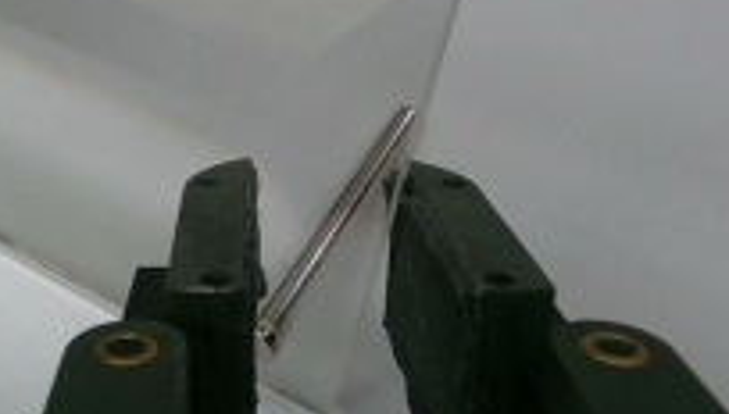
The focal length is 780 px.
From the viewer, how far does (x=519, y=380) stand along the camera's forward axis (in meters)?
0.079

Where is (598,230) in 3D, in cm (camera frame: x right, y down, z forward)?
(4.6, 0.4, 16.4)

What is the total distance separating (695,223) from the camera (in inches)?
6.56

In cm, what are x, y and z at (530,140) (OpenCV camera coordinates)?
(3.5, -1.4, 17.4)

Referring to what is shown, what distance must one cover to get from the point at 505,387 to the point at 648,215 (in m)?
0.099

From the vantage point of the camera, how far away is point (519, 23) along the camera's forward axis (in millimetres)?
190

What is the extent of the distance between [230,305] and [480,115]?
0.363 ft

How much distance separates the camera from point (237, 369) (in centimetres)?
7.9

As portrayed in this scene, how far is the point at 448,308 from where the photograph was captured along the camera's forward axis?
0.083m

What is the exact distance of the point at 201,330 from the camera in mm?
76

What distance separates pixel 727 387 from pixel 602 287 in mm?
26

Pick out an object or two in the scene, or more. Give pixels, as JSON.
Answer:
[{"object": "slanting metal pin", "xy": [341, 219]}]

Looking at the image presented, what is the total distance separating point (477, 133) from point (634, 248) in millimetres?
39

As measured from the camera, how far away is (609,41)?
0.621 feet

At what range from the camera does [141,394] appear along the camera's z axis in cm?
6.3
